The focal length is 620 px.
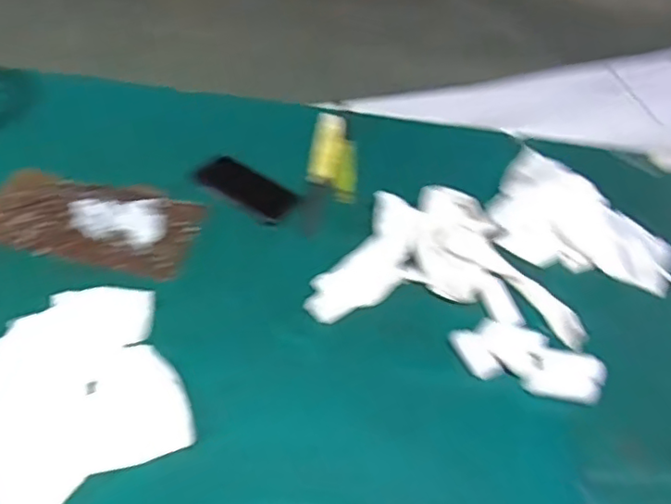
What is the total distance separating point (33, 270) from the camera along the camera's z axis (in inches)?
30.86

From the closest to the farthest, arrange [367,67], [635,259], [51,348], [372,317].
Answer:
[51,348] < [372,317] < [635,259] < [367,67]

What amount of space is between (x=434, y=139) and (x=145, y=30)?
156.2 centimetres

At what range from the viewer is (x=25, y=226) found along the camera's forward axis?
2.718 ft

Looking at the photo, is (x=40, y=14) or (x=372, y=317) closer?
(x=372, y=317)

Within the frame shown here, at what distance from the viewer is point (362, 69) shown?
2.102m

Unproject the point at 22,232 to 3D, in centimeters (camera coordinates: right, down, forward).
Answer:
(-41.0, -2.6, 82.3)

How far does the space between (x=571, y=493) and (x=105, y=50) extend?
2.128m

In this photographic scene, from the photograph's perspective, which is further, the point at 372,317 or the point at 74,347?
the point at 372,317

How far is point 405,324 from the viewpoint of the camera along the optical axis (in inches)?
30.47

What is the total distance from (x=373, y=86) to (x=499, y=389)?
5.212 feet

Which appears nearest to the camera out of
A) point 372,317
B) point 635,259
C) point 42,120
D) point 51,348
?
point 51,348

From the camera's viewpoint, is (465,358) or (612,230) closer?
(465,358)

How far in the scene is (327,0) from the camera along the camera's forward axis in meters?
2.254

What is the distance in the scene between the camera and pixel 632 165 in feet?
3.382

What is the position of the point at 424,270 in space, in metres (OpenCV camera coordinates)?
(0.119, 0.025, 0.827)

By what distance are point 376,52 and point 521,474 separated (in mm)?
1663

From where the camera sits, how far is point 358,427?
69.6cm

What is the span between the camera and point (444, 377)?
0.725 m

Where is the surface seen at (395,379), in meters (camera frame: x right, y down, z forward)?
(0.071, 0.150, 0.727)

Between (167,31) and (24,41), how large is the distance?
52.6 centimetres

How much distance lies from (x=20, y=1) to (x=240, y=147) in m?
1.706

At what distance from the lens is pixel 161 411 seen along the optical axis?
669 mm
